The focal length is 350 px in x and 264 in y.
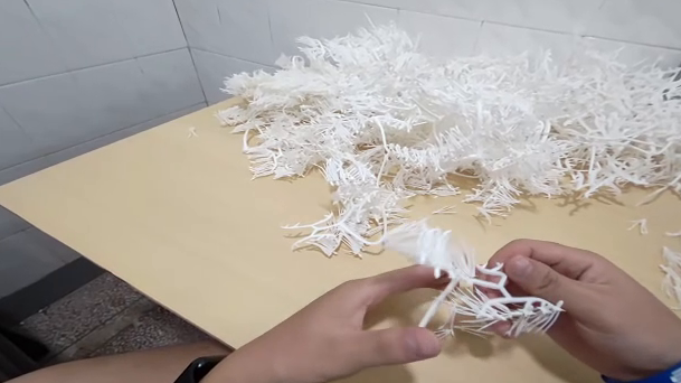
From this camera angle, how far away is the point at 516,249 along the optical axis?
0.21 m

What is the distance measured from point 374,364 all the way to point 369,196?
0.620ft

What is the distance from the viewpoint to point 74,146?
35.20 inches

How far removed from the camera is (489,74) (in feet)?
1.51

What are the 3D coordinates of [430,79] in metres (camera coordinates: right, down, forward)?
(0.094, -0.153, 0.361)

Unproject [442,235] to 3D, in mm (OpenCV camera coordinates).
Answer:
(103, 58, 347)

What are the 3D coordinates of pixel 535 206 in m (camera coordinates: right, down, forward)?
(0.223, 0.022, 0.389)

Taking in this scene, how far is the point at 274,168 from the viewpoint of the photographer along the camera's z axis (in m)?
0.43

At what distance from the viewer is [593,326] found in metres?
0.17

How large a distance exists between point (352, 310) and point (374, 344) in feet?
0.13

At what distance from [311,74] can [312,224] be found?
0.902ft

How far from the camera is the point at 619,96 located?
378 millimetres

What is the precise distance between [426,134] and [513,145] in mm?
112

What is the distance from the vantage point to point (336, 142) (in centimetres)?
38.7

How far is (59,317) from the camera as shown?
1.07 metres

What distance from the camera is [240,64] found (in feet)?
2.98
